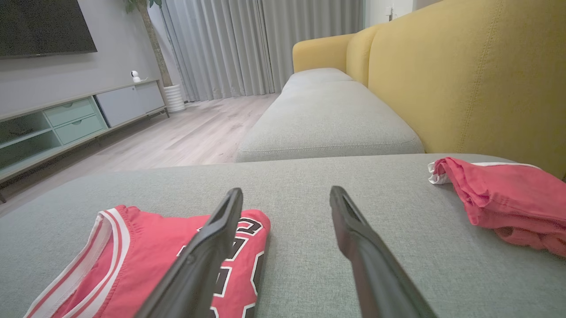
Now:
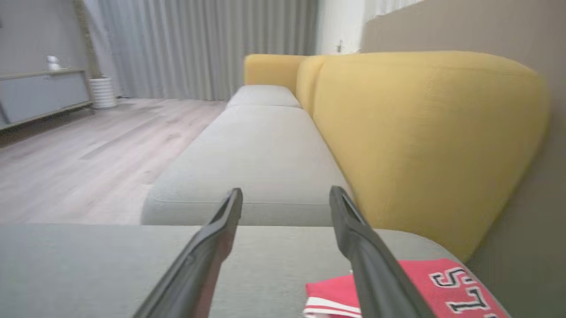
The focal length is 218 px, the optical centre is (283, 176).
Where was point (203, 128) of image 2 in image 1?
[260, 117]
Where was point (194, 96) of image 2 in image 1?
[248, 93]
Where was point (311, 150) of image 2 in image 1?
[372, 107]
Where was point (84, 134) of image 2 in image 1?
[165, 131]
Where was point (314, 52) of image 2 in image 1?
[362, 29]
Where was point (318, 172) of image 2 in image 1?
[383, 120]
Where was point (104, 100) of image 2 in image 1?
[175, 105]
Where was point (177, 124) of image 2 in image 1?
[237, 117]
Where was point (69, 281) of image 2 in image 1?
[209, 181]
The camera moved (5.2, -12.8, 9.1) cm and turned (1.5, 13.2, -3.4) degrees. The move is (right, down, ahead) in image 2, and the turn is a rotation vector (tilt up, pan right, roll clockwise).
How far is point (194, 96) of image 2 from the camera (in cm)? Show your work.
Same point in image 1: (248, 93)
Lens distortion: small
Without the rotation = (248, 93) rotated by (-1.5, -13.2, 3.4) degrees = (199, 91)
Disparity in x = 199 − 194 = 5 px, too small to triangulate
Depth by eye ≈ 341.1 cm
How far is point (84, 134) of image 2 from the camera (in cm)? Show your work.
Same point in image 1: (165, 131)
Lens distortion: too large to triangulate
Depth by eye ≈ 186.8 cm
